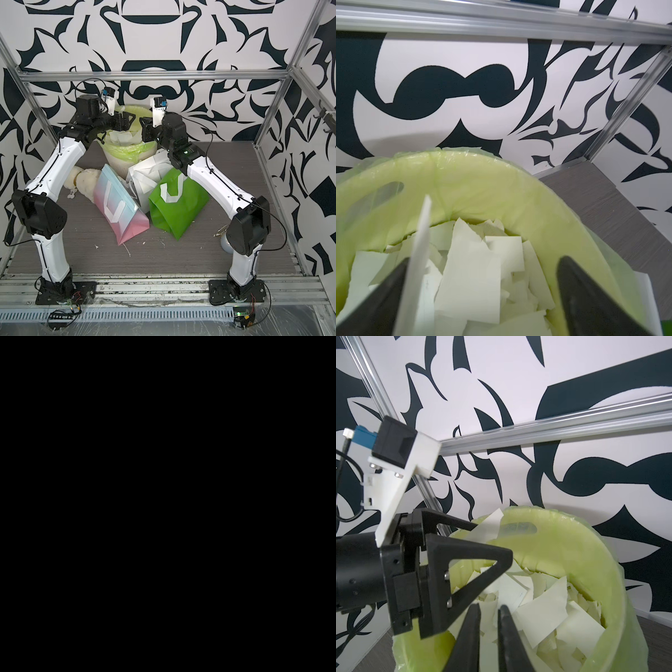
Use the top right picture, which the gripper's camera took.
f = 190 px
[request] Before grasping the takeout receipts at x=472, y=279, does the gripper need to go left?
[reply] Yes.
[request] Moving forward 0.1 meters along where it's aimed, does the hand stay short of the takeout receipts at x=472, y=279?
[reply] No.
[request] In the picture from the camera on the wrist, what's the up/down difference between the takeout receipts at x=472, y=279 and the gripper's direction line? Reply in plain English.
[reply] You need 0.122 meters down.
